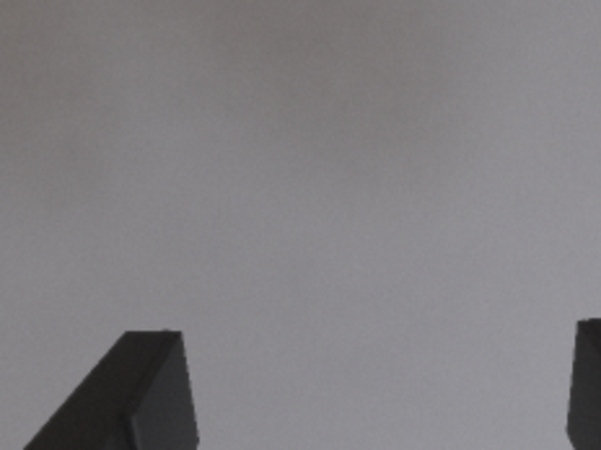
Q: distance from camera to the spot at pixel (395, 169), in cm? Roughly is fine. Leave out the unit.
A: 14
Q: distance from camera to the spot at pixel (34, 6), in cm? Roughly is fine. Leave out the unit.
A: 14
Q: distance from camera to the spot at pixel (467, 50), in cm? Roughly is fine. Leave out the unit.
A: 13
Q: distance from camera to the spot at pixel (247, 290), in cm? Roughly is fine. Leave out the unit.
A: 16
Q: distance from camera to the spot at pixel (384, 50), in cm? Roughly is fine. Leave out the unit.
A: 13
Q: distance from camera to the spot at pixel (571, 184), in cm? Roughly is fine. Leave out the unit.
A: 14
